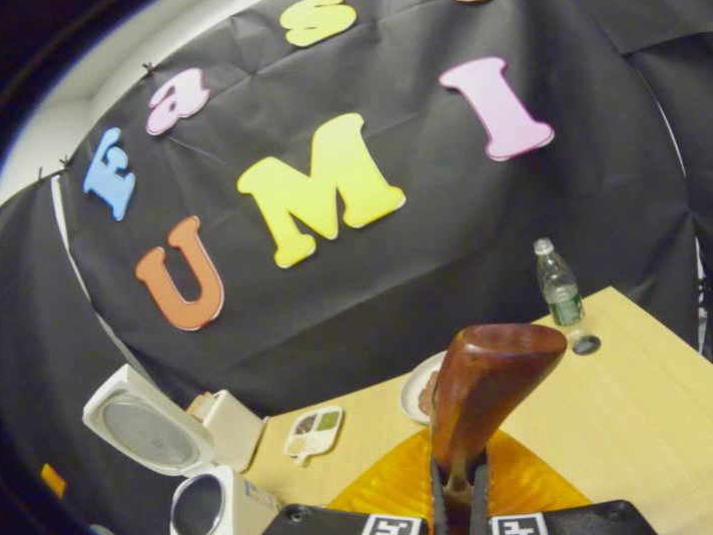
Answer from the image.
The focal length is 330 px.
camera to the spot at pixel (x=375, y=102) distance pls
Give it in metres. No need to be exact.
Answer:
0.69 m
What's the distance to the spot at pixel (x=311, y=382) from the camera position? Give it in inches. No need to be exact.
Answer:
34 in
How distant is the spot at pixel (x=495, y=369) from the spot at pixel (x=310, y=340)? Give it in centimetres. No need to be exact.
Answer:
81 cm
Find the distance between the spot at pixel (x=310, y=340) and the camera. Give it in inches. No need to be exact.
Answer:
33 in
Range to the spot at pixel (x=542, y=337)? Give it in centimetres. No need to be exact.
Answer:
7 cm
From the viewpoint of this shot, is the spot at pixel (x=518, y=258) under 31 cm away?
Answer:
no
